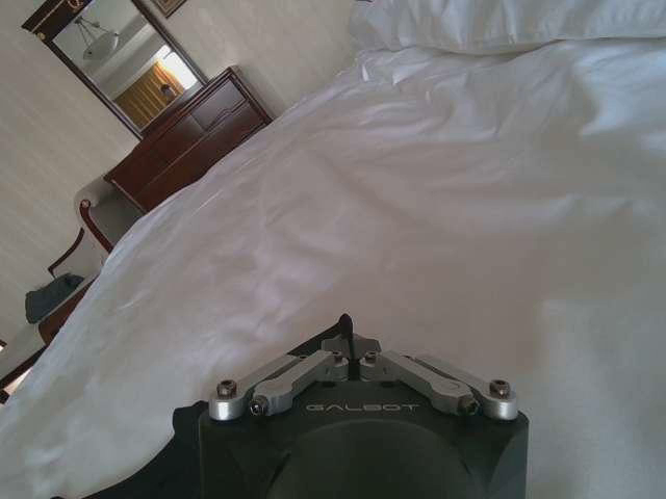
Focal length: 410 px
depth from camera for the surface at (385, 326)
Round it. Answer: Close to 0.26 m.
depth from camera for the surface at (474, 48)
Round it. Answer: Close to 0.53 m.
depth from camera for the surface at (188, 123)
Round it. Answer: Close to 2.72 m.
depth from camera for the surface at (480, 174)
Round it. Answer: Close to 0.32 m.
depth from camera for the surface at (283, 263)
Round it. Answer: Close to 0.42 m.
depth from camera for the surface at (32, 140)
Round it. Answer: Close to 3.05 m.
